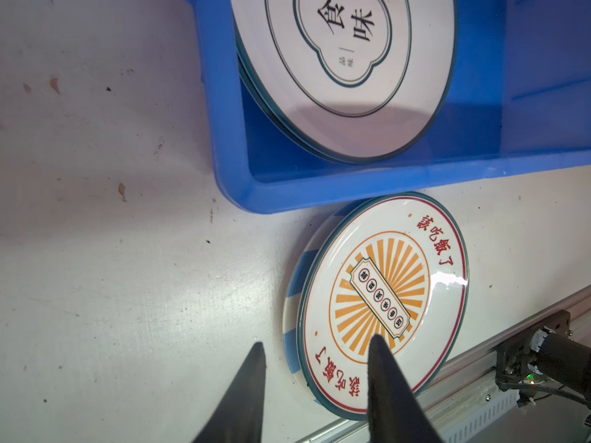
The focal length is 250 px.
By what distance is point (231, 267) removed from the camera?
196mm

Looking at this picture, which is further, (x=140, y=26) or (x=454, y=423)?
(x=454, y=423)

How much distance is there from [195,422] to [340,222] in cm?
18.7

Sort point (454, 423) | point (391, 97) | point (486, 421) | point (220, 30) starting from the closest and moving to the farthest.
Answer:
point (220, 30) → point (391, 97) → point (454, 423) → point (486, 421)

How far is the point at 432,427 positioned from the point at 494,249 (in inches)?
14.11

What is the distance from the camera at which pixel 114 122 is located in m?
0.156

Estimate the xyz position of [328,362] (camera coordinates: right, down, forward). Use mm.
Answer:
(29, 115, 218)

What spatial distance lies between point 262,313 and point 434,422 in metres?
0.286

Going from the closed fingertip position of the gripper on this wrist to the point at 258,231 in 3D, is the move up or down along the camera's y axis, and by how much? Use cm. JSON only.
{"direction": "up", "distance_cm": 4.2}

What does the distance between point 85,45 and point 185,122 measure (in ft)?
0.206

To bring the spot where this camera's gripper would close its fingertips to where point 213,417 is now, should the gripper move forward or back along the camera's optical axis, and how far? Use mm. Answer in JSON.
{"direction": "back", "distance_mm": 31}

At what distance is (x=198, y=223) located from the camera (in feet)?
0.600

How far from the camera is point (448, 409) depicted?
0.328 m

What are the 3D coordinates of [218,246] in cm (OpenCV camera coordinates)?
(-5.8, 1.8, 19.0)

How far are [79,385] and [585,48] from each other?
19.59 inches

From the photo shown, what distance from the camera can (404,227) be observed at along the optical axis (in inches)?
9.41

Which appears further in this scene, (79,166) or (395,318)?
(395,318)

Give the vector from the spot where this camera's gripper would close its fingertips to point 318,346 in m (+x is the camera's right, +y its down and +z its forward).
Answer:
(0.018, 0.049, 0.116)

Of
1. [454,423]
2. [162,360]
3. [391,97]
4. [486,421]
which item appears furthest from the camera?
[486,421]

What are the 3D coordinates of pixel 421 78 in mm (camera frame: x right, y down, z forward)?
(108, -115, 208)

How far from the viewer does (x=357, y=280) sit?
0.747 ft

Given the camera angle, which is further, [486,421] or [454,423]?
[486,421]

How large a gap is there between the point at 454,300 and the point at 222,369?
0.817ft

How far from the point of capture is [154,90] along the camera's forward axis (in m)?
0.162

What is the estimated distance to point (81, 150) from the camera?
15.2 centimetres

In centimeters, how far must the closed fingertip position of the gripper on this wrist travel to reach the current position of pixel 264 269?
11.7

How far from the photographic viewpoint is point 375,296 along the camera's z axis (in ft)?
0.783
